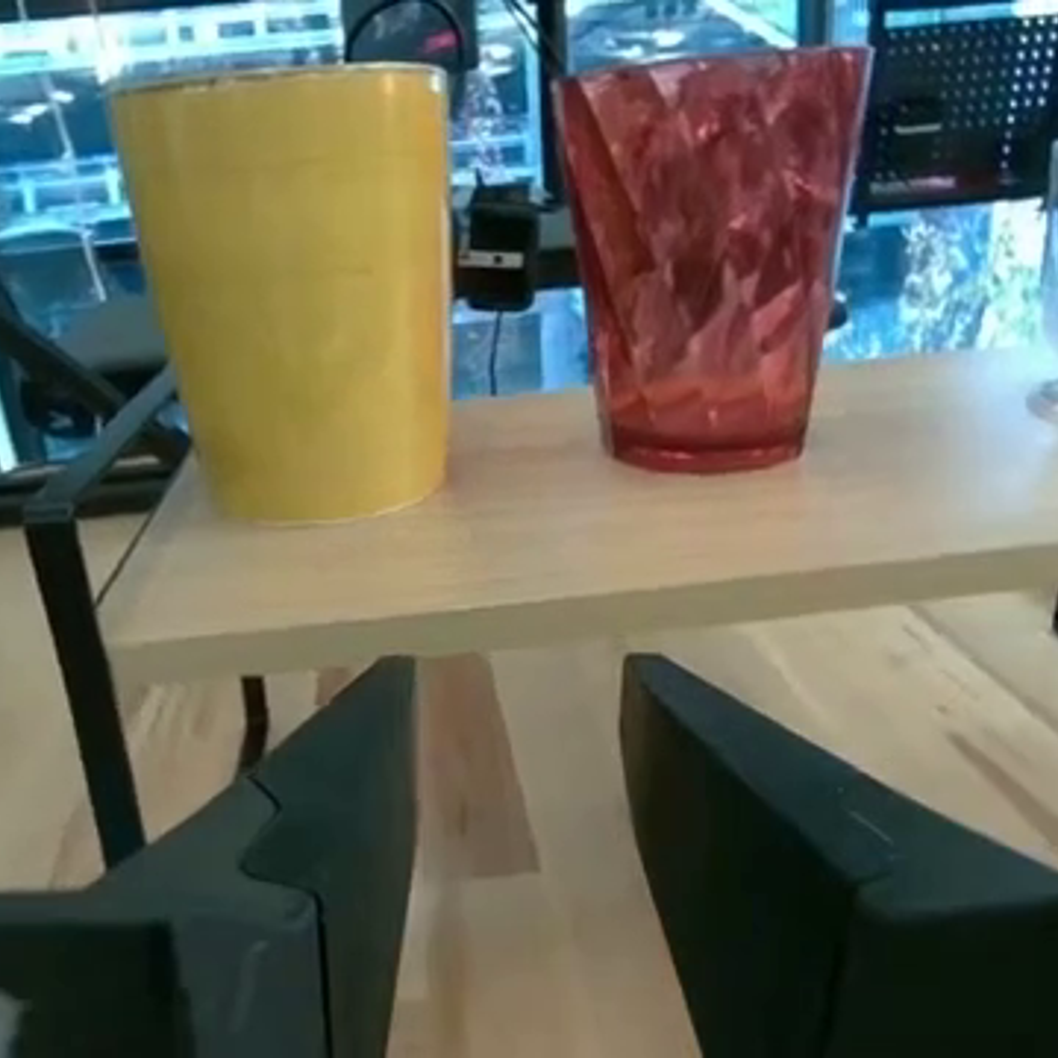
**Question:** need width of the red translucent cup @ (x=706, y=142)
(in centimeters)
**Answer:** 7.3cm.

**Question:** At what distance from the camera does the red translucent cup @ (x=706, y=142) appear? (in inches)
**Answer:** 10.1in.

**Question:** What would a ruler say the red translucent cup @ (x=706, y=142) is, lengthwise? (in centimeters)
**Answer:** 11.6cm.

